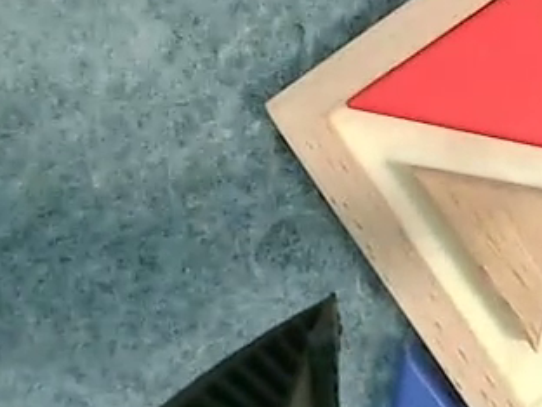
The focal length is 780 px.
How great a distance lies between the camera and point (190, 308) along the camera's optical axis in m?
0.19

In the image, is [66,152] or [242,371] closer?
[242,371]

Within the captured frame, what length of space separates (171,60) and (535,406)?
0.369 ft

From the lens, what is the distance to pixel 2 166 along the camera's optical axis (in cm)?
19.2

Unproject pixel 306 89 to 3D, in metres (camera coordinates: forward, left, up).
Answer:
(0.165, -0.007, 0.024)

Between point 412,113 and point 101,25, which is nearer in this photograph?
point 412,113

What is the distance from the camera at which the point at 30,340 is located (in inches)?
7.77

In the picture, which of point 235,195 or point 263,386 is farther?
point 235,195

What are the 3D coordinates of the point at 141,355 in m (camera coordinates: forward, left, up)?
(0.192, 0.031, -0.036)

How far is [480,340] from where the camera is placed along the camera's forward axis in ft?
0.55

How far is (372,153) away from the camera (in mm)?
170

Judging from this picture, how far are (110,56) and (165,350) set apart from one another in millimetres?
69

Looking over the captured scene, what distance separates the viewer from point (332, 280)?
0.18 m

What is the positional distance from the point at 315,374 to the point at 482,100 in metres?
0.07

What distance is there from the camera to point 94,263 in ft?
0.63

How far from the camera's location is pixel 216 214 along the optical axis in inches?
7.20

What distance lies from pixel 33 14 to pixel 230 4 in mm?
45

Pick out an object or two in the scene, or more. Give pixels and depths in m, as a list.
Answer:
- plain-wood triangle (502, 240): 0.166 m
